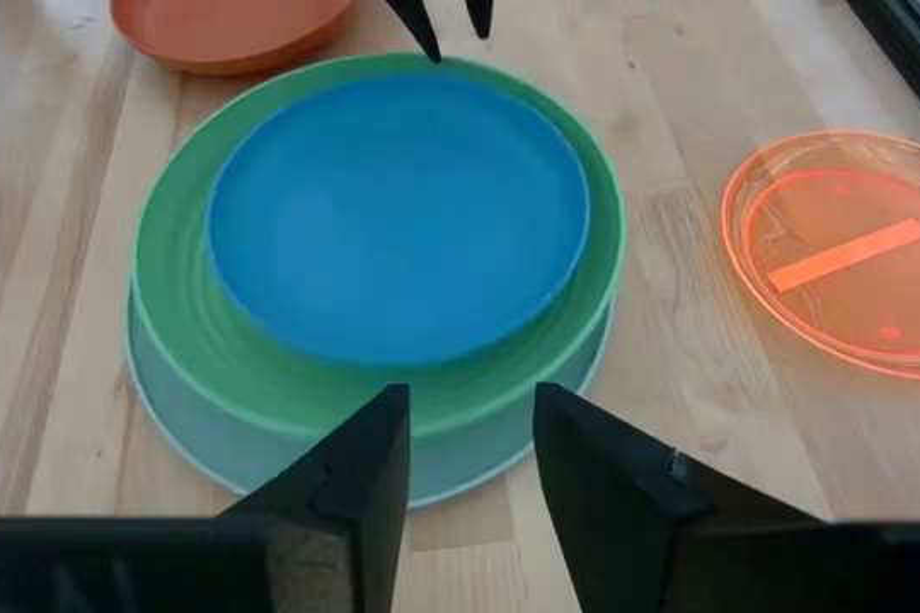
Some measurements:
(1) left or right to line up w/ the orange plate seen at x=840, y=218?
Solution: right
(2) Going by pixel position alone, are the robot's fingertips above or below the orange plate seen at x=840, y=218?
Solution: below
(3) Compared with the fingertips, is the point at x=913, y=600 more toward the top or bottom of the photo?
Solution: bottom
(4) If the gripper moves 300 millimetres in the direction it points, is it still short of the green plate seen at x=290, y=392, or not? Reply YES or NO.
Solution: NO
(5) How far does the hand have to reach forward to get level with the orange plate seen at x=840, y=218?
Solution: 213 millimetres
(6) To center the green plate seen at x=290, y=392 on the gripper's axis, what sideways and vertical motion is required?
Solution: left: 67 millimetres and down: 65 millimetres
